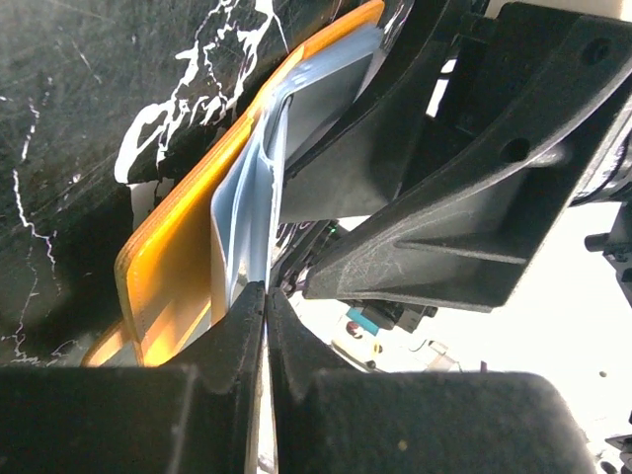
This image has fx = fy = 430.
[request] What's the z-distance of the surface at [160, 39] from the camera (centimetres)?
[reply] around 8.2 cm
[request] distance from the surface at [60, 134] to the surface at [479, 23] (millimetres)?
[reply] around 172 mm
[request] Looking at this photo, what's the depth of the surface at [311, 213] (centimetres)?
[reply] around 19.4 cm
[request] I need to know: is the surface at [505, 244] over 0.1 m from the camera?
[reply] yep
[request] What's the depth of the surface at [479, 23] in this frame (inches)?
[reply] around 7.2 in
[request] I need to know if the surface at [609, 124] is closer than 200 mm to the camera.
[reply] yep
